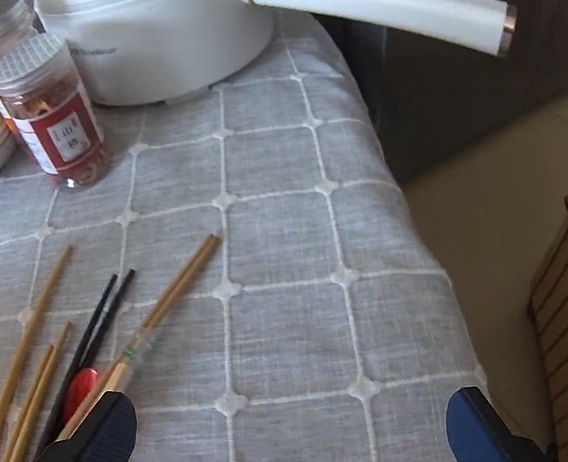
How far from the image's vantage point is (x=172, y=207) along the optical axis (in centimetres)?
30.7

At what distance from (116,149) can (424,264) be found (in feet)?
0.866

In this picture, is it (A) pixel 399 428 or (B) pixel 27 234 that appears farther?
(B) pixel 27 234

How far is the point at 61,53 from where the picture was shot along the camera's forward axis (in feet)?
0.825

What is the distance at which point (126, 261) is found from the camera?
28.3 centimetres

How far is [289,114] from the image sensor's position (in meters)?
0.357

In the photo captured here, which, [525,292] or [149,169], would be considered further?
[525,292]

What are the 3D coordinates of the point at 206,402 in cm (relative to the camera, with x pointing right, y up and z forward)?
(-4.3, -9.3, 22.2)

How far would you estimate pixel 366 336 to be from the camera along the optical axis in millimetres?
237

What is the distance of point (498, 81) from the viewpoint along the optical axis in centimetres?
66.0

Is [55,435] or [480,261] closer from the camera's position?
[55,435]

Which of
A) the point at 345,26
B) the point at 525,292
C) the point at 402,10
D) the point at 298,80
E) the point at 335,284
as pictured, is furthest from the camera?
the point at 525,292

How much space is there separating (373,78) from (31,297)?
433mm

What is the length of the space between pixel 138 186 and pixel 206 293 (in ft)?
0.378

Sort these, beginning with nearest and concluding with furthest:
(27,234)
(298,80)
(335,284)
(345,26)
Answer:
(335,284) < (27,234) < (298,80) < (345,26)

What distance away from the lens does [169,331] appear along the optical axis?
0.819 ft

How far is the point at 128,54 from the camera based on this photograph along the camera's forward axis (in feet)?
1.056

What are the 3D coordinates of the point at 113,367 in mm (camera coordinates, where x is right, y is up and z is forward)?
(-95, -74, 220)

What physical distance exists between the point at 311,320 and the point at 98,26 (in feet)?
0.900

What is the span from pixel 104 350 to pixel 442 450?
204 millimetres

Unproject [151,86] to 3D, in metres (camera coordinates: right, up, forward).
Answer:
(-0.115, 0.128, 0.355)

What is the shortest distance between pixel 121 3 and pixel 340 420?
0.322 meters

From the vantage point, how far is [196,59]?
0.349 meters
